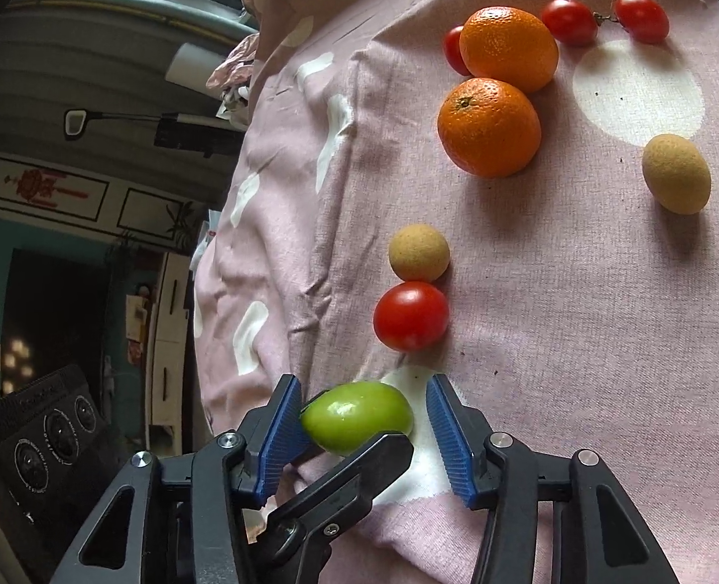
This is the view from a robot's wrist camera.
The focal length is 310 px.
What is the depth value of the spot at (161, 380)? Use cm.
166.5 centimeters
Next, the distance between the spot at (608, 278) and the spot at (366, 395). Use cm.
10.0 centimeters
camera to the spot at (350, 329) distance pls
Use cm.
15.2 centimeters
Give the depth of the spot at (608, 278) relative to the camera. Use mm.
79 millimeters
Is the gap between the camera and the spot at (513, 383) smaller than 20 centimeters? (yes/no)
yes
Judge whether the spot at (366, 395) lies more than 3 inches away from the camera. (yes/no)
yes
